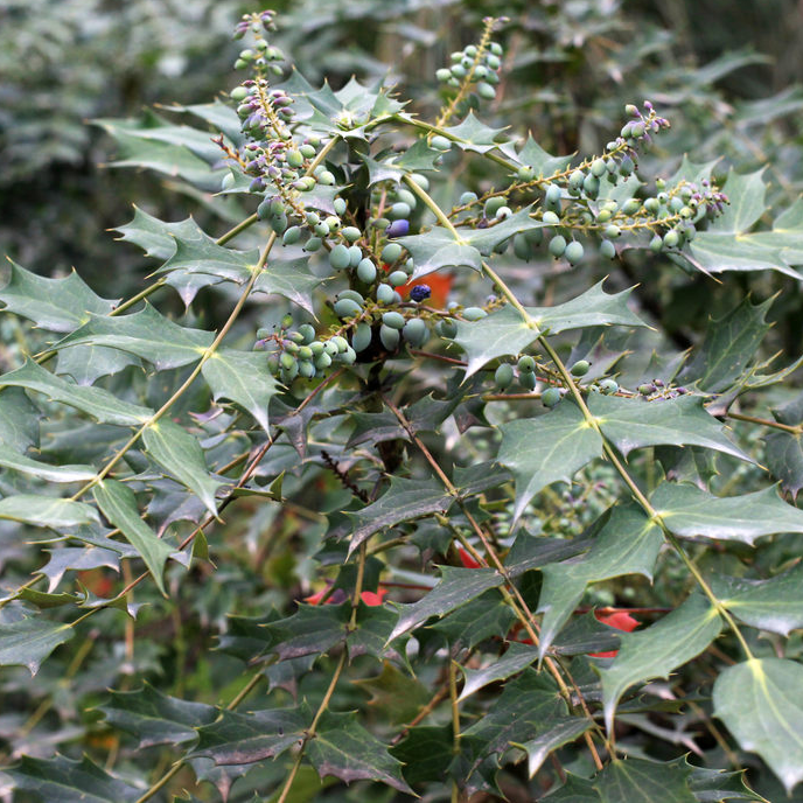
The z-distance from the camera to the green leaflet seen at [796, 228] is 62 centimeters.
Looking through the camera, the berry cluster seen at [599, 201] is about 57 centimeters away.
